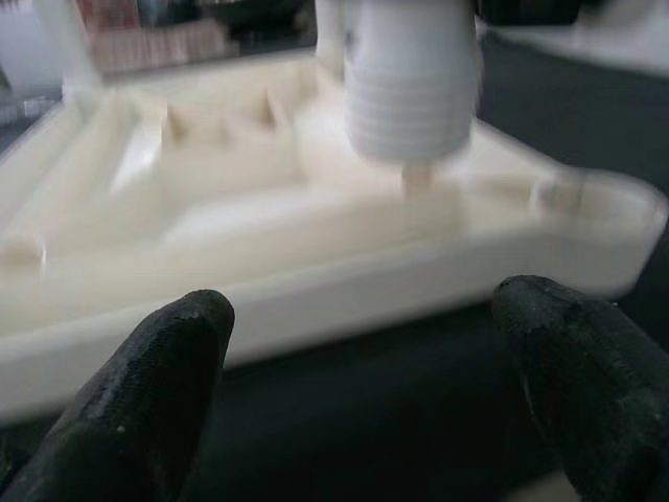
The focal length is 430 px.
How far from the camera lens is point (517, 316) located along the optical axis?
0.088 metres

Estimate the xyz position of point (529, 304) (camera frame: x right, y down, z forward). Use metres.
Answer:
(0.039, 0.011, 0.086)

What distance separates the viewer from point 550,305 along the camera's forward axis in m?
0.081

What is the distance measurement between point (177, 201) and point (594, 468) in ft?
0.887

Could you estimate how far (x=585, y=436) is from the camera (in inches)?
2.63

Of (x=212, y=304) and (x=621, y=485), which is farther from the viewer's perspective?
(x=212, y=304)

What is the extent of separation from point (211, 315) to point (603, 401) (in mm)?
70

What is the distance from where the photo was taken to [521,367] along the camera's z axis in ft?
0.284

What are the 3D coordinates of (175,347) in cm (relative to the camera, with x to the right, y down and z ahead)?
(-2.8, 1.7, 7.3)

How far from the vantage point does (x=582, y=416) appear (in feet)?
0.222

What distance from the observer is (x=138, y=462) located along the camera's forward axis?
59mm

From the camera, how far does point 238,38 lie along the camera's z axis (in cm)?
84.1

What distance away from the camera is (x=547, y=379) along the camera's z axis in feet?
0.253

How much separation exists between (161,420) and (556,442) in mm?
65

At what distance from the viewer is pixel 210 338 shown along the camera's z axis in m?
0.083

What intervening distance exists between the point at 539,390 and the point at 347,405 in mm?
112

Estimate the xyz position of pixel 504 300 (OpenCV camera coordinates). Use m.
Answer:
(0.037, 0.011, 0.095)

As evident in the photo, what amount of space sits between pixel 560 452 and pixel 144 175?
26.9 centimetres
